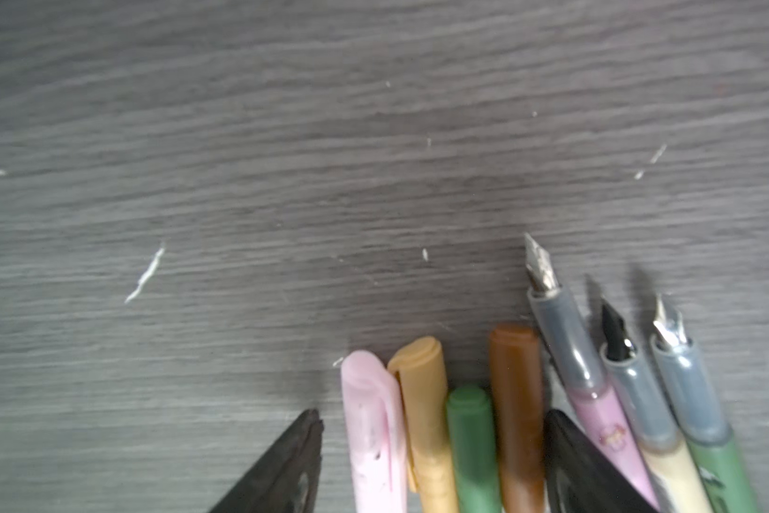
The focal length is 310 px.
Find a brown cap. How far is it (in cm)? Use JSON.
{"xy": [516, 371], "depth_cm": 7.9}
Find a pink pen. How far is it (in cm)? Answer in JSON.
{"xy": [372, 397], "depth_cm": 8.6}
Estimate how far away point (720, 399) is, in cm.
9.4
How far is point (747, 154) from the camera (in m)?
0.074
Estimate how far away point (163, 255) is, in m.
0.091
